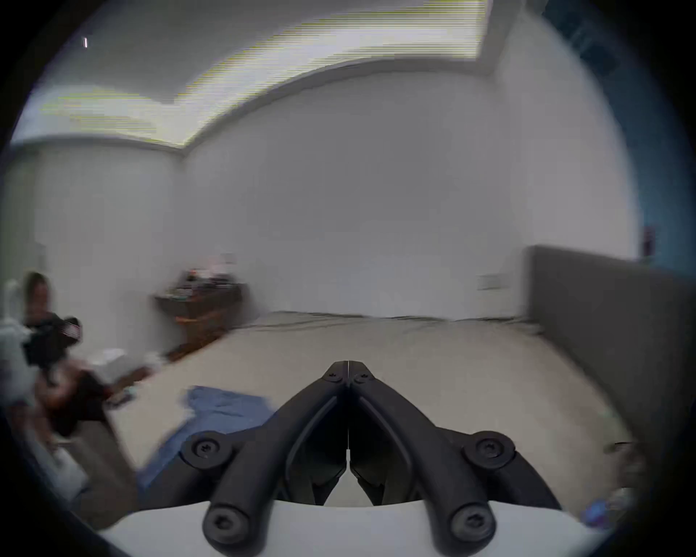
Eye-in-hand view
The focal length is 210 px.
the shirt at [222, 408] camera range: 587 mm
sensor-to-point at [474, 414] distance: 483 mm
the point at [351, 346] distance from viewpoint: 1061 mm
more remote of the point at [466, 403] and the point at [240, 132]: the point at [240, 132]
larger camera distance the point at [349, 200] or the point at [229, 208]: the point at [229, 208]
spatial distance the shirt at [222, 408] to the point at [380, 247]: 1228 mm
